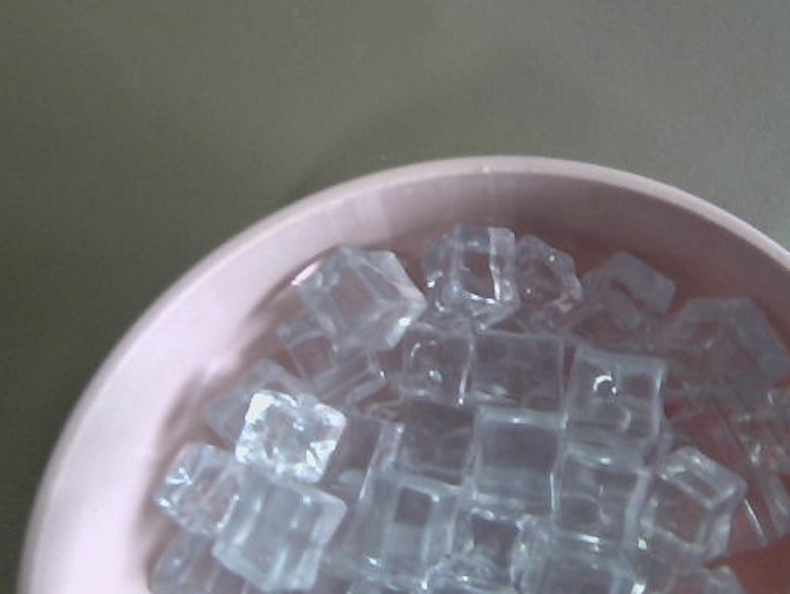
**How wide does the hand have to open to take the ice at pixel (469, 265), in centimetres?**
2.5

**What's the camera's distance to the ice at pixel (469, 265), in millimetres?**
203

